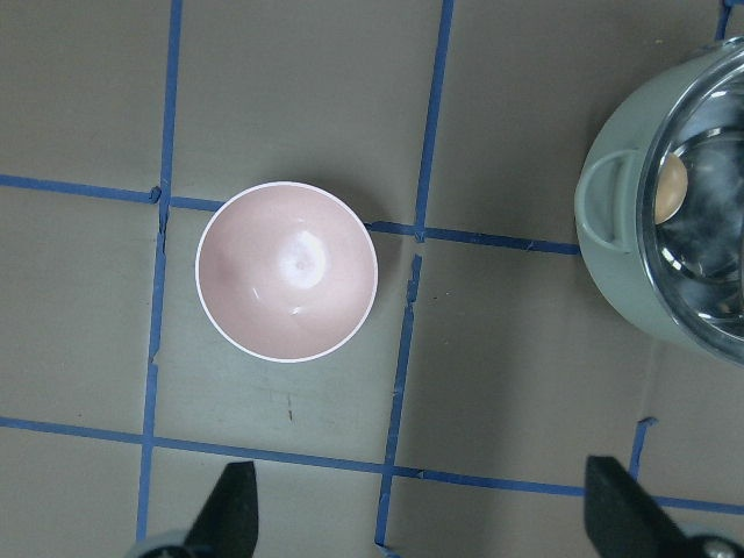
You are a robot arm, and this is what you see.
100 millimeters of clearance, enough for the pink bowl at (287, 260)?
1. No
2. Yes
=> 1
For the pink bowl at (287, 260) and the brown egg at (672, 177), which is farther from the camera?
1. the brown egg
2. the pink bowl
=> 2
